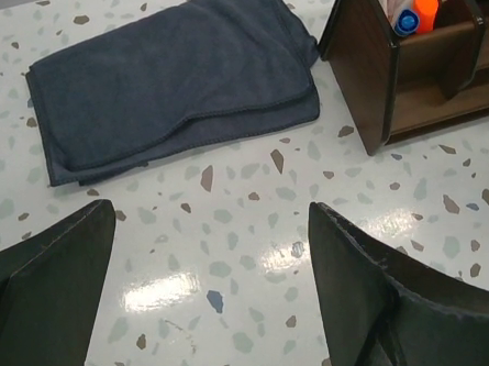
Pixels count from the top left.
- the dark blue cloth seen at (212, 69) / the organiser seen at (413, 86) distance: 206 mm
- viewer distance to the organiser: 415 mm
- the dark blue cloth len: 314 mm
